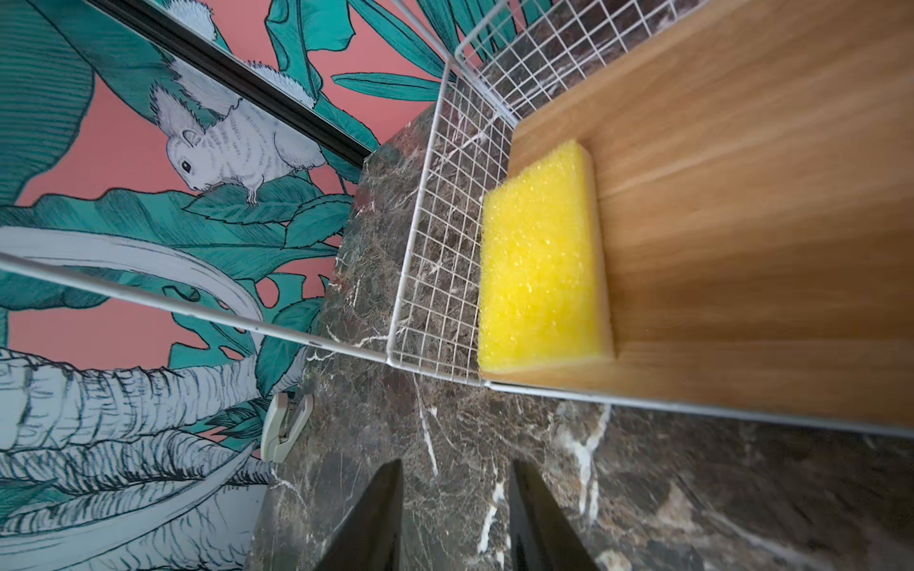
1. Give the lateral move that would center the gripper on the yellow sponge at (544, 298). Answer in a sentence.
The side-to-side move that centers the gripper on the yellow sponge is 48 millimeters right.
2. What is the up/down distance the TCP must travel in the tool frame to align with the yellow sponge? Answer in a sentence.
Looking through the wrist camera, the vertical separation between the gripper's forward line and the yellow sponge is 13 millimeters up.
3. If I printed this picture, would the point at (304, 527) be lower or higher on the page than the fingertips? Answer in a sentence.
The point at (304, 527) is lower in the picture.
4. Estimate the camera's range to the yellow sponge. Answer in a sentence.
The distance from the camera to the yellow sponge comes out to 162 millimeters.
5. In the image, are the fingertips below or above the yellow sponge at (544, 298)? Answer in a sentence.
The fingertips appear below the yellow sponge at (544, 298) in the image.
